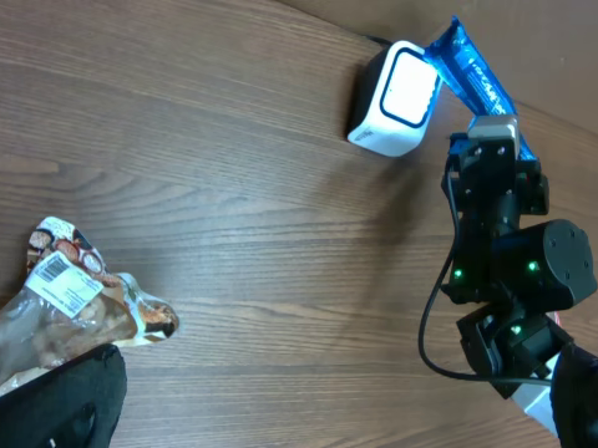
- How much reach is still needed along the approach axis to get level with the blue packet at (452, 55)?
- The blue packet at (452, 55): 0.394 meters.
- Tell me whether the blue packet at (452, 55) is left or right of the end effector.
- Right, as far as I can tell.
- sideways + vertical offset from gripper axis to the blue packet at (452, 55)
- It's 0.128 meters right and 0.046 meters up in the gripper's frame.
